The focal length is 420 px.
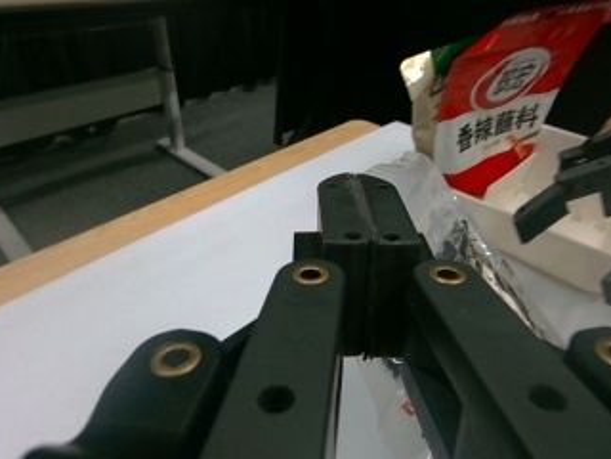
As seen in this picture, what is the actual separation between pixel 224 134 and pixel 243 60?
28.28 inches

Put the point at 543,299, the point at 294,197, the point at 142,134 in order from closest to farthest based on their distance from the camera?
the point at 543,299 → the point at 294,197 → the point at 142,134

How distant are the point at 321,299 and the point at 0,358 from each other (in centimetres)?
32.6

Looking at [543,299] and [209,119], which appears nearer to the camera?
[543,299]

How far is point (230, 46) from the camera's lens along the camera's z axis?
8.371ft

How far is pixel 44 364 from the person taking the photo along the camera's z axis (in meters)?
0.298

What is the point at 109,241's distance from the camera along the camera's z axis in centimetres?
42.8

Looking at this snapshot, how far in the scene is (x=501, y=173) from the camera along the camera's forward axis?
1.479ft

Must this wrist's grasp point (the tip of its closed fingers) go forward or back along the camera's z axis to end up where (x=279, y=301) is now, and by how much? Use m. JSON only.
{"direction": "back", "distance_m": 0.037}

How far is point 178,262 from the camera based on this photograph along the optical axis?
388 mm

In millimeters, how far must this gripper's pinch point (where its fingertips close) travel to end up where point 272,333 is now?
51

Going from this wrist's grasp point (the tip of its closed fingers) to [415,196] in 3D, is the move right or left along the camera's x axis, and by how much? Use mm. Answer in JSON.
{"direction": "right", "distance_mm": 31}

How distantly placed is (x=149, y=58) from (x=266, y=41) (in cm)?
84.8

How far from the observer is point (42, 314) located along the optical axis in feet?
1.096

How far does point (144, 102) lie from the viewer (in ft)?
5.966

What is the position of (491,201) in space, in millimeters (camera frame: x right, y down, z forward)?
(210, -31, 457)

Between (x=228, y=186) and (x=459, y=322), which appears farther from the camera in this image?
(x=228, y=186)

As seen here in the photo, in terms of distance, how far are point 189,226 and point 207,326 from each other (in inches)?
5.41

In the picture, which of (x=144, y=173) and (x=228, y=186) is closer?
(x=228, y=186)

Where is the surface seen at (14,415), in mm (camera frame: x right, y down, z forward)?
(-183, 117, 268)

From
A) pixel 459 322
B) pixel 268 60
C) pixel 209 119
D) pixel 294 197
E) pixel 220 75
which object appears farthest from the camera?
pixel 268 60

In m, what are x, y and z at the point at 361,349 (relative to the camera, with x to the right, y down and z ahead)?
(0.013, 0.027, 0.093)

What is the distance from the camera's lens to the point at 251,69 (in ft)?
8.973

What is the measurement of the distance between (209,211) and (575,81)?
2.728 ft

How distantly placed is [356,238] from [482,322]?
0.034 metres

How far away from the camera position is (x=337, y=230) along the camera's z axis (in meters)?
0.091

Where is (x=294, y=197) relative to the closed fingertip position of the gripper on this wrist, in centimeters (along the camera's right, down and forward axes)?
(-2.2, -3.2, 38.0)
